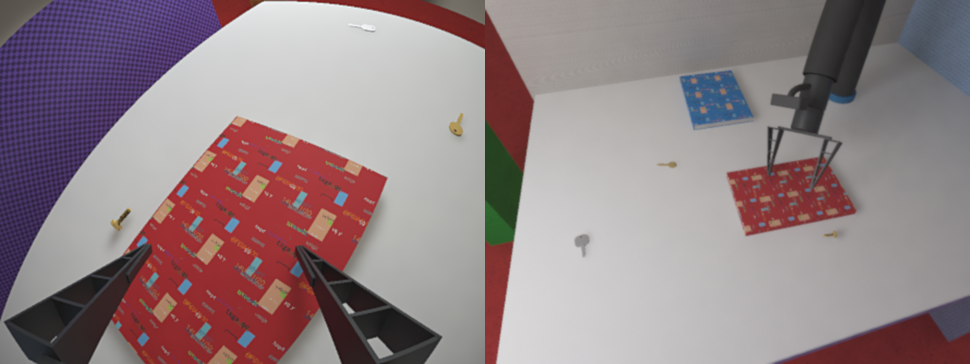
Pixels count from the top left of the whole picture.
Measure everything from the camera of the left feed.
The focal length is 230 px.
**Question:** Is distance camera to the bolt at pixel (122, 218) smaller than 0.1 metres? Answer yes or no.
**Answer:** No.

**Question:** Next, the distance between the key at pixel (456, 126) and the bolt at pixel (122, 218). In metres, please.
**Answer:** 0.396 metres.

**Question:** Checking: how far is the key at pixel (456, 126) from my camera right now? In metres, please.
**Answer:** 0.179 metres.

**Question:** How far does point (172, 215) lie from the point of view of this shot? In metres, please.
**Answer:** 0.206 metres.

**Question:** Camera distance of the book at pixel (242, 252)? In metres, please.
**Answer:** 0.172 metres.

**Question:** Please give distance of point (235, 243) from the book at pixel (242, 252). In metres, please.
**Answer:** 0.009 metres.

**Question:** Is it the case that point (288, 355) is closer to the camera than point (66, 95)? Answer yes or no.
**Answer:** Yes.

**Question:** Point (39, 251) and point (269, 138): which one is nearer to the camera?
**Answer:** Point (269, 138).

